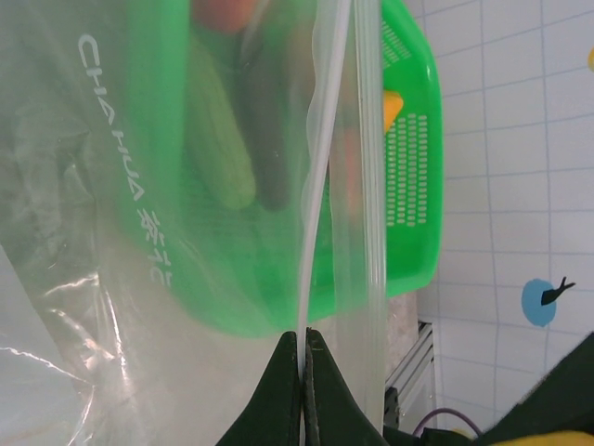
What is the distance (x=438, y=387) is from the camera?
74.0 centimetres

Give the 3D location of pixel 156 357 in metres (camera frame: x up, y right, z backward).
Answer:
(-0.087, -0.091, -0.237)

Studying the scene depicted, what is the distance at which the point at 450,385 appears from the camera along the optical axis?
72.7 cm

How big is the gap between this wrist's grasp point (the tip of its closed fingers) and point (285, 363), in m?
0.023

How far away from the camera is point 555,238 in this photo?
586 mm

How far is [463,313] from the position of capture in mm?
689

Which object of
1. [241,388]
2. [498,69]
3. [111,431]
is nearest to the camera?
[111,431]

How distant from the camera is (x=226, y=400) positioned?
0.938 feet

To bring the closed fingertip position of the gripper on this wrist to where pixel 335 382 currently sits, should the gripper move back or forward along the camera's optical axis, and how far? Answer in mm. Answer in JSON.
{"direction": "back", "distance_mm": 29}

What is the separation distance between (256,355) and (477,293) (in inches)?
20.16

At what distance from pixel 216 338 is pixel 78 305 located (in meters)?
0.108

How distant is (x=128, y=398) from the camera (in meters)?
0.221

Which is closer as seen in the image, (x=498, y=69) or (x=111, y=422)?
(x=111, y=422)

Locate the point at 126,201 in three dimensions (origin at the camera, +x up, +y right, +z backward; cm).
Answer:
(1.4, -10.3, -22.1)

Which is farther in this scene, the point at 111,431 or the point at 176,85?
the point at 176,85

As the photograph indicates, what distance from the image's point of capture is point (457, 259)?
68.0cm

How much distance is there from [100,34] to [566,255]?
0.684 metres

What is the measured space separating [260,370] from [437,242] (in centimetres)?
24.3

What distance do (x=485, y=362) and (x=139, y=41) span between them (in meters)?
0.744

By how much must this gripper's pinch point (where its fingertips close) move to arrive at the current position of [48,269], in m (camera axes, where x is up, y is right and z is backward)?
(0.009, -0.130, -0.091)

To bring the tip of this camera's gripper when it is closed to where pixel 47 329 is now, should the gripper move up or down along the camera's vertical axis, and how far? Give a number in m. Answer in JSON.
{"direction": "down", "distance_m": 0.021}

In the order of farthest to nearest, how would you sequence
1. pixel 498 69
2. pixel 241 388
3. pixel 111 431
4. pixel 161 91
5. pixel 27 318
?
pixel 498 69 → pixel 241 388 → pixel 161 91 → pixel 111 431 → pixel 27 318

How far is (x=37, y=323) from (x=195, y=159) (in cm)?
13.8

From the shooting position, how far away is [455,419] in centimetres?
72.1

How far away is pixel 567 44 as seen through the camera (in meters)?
0.540

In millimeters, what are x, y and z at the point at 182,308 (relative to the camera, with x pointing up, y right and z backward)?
(-58, -79, -253)

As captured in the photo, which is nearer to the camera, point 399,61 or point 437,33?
point 399,61
